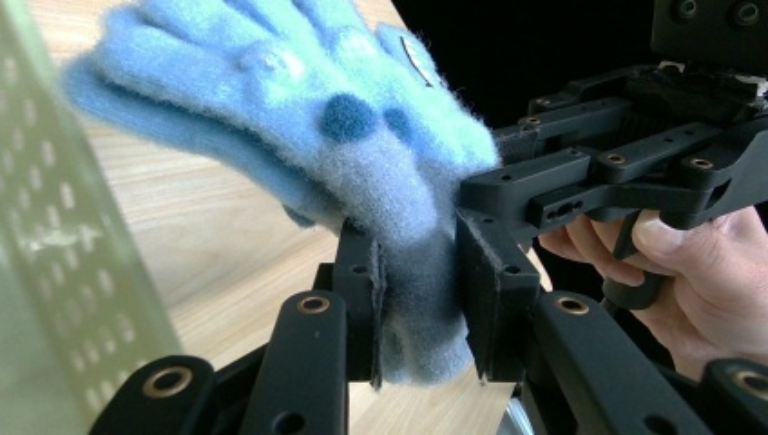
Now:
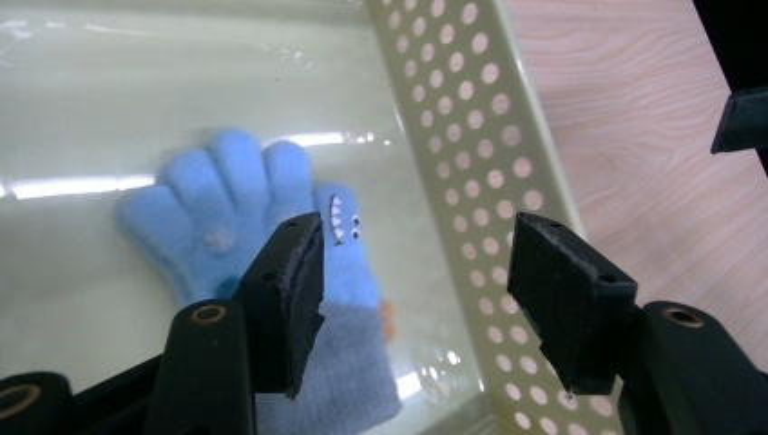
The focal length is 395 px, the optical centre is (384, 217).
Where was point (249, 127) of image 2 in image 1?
out of view
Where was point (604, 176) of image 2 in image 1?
hidden
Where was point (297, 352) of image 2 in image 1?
on the gripper
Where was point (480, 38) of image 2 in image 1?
out of view
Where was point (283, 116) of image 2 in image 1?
out of view
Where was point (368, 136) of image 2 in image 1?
out of view
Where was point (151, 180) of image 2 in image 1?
out of view
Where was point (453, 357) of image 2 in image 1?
out of view
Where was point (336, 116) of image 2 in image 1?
out of view
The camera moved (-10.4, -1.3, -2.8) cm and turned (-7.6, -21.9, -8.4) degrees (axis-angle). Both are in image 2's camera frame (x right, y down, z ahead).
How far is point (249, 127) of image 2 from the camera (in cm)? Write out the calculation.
In image 1: out of view, so can't triangulate
Depth: about 18.9 cm
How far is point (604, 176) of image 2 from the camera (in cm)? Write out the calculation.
In image 1: hidden, so can't triangulate
Depth: about 32.4 cm
